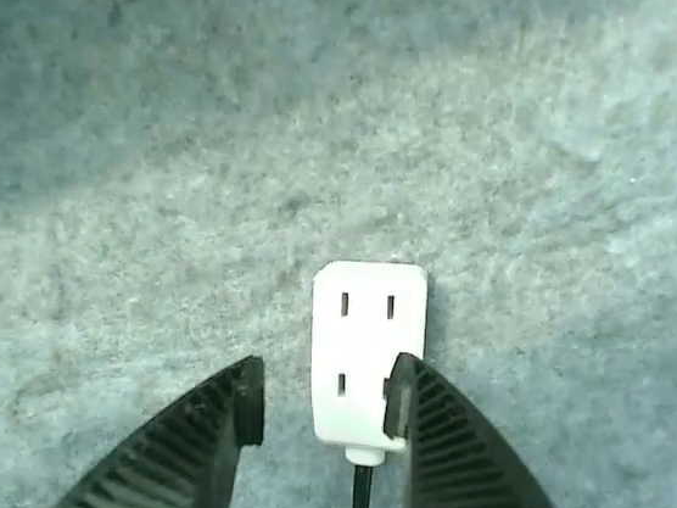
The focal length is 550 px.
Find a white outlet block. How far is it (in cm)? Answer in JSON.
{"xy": [368, 330], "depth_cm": 14.5}
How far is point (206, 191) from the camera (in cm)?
16.4
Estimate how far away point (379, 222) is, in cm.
16.0
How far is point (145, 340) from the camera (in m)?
0.174
